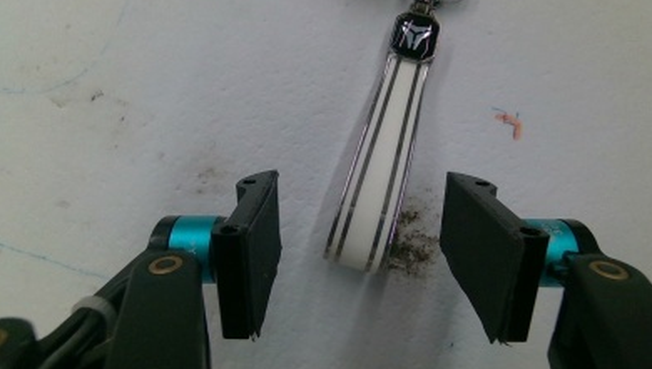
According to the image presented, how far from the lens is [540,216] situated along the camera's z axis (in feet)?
0.402

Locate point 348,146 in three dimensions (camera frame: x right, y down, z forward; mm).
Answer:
(8, -14, 129)

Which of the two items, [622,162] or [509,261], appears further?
[622,162]

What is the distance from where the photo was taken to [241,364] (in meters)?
0.119

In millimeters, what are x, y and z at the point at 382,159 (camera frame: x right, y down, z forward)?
(17, -7, 108)

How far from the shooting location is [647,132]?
0.412ft

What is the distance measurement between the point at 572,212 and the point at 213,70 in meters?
0.137

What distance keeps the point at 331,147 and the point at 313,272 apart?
44mm

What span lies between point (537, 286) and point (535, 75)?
9.2cm

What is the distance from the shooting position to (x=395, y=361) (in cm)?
11.7

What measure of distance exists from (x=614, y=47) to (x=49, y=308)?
22.1 cm

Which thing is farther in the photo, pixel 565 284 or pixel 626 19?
pixel 626 19

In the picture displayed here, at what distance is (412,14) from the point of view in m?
0.126

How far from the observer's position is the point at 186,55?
0.137 metres

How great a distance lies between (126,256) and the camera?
0.414ft

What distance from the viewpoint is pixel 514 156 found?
12.6 centimetres
